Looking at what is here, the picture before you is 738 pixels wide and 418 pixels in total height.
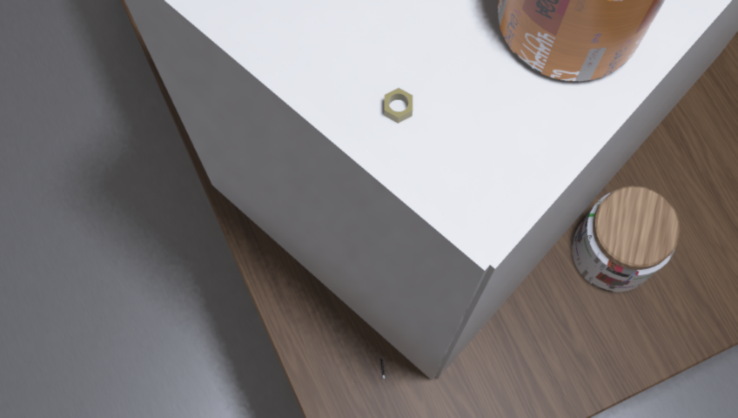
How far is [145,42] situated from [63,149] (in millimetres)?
1042

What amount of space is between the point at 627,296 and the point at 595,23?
0.53 metres

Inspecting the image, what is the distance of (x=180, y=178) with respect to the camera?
1.63m

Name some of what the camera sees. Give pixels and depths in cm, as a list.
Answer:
- nut [401, 97]: 52.6 cm

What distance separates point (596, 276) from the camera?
35.87 inches

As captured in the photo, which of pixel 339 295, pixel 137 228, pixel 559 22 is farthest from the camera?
pixel 137 228

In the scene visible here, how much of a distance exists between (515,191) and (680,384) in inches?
44.61

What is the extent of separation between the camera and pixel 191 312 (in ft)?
5.11

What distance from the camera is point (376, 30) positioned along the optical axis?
54.4 cm

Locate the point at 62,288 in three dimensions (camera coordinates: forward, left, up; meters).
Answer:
(1.569, 0.517, -0.134)

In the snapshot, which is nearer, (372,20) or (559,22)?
(559,22)

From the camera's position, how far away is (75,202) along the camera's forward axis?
161.6cm

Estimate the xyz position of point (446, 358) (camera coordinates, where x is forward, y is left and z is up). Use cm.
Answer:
(79.5, -6.6, -12.7)

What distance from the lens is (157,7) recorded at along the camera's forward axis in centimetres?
57.3

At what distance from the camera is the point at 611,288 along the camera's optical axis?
3.031 feet

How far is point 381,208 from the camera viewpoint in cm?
55.5

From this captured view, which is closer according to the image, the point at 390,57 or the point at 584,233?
the point at 390,57

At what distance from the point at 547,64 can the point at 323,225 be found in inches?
10.28
